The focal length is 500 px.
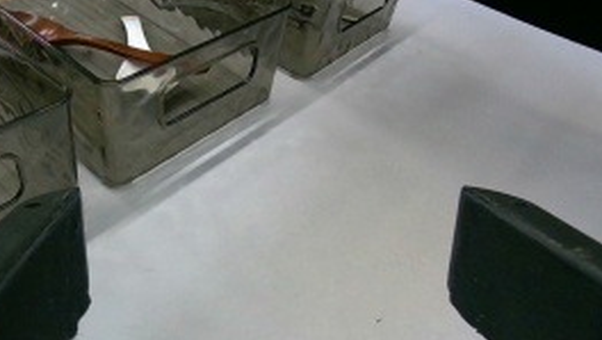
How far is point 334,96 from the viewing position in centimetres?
39.8

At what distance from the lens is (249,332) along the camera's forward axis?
0.782 ft

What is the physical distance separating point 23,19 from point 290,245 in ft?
0.88

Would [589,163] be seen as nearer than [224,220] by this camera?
No

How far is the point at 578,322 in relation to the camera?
0.08 metres

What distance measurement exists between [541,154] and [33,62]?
0.36 metres

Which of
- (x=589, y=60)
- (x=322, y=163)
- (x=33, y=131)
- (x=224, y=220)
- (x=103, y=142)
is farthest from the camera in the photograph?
(x=589, y=60)

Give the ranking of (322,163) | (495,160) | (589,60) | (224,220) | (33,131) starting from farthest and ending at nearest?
(589,60) → (495,160) → (322,163) → (224,220) → (33,131)

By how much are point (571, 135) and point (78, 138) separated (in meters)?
0.37

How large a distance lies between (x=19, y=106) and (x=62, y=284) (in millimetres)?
224

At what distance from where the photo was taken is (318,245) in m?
0.29

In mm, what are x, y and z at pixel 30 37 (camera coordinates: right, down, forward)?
(-144, -71, 247)

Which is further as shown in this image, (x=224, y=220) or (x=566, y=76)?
(x=566, y=76)

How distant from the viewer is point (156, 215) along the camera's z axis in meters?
0.28

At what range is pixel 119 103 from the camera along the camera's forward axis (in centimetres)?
24.1

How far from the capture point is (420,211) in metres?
0.33

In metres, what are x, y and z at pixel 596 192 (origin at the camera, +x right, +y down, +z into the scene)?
(0.205, 0.016, 0.379)

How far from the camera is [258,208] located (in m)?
0.30

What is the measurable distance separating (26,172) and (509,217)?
0.21 meters

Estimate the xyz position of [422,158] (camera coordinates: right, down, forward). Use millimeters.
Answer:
(84, -8, 364)

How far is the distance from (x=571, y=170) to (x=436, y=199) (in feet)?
0.41

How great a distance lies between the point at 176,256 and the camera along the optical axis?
259 mm

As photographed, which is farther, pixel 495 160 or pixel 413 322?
pixel 495 160
